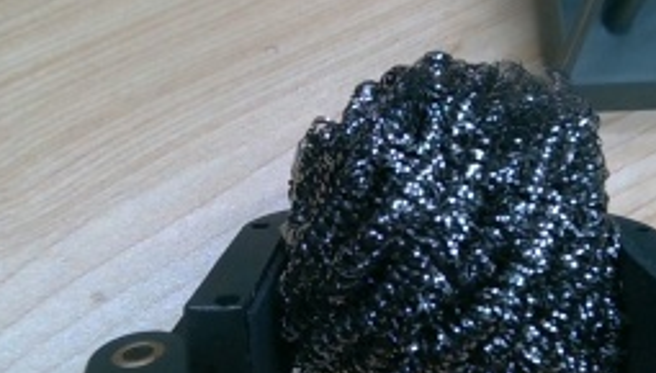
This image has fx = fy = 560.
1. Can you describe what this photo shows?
A shiny, dark metallic scrubber made of curly strands sits between black gripper parts. Behind it is a light surface with a wood grain. Part of a dark grey object shows in the top right corner.
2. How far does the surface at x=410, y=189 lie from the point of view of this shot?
2.8 inches
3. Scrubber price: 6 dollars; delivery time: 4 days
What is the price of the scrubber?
The scrubber's price is 6 dollars.
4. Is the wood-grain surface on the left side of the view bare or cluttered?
The wood-grain surface on the left is bare.
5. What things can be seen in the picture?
I can see a steel wool scrubber, black gripper parts, a light wood-grain surface and part of a dark grey object.
